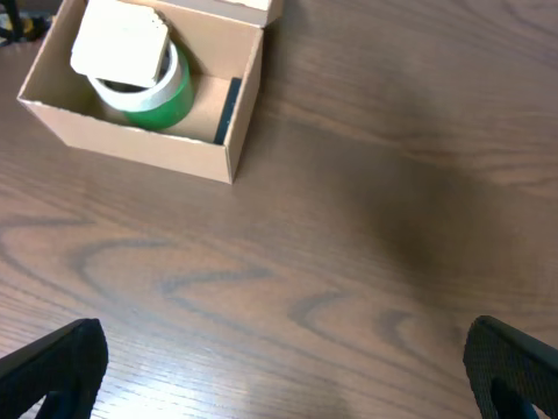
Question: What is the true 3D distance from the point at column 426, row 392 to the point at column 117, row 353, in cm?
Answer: Approx. 31.2 centimetres

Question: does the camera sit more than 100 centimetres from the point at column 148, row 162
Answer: No

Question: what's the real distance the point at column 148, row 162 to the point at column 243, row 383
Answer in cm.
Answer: Approx. 25.2 centimetres

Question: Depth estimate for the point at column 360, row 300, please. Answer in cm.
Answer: Approx. 40.1 centimetres

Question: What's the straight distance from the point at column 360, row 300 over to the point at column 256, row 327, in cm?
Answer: Approx. 11.4 centimetres

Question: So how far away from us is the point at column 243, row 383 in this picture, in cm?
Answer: Approx. 37.2 centimetres

